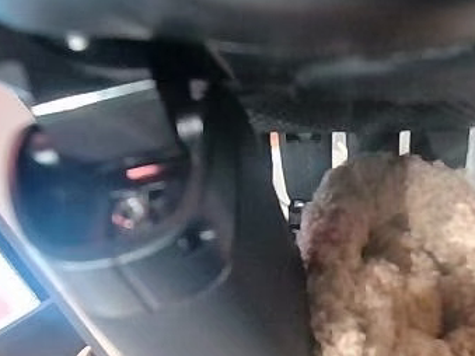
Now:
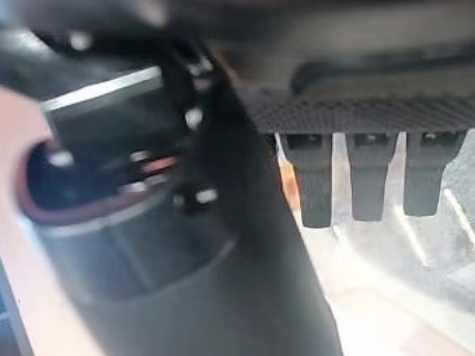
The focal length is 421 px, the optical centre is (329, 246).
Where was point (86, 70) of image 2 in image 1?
moved
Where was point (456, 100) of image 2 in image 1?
on the gripper
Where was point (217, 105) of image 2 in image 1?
on the gripper
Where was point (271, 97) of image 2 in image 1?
on the gripper
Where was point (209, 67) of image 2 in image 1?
on the gripper
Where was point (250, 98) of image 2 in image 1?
on the gripper
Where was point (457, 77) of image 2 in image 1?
on the gripper
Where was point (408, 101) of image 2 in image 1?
on the gripper
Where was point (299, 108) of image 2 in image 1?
on the gripper
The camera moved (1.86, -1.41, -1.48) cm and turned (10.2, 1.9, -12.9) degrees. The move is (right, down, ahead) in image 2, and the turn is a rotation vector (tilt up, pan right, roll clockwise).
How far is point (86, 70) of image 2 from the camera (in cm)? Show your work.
Match in image 1: it moved, so can't triangulate
Depth by eye ~ 5.1 cm
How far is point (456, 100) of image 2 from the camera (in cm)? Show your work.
Match in image 1: it moves with the camera, so can't triangulate
Depth by eye ~ 7.1 cm
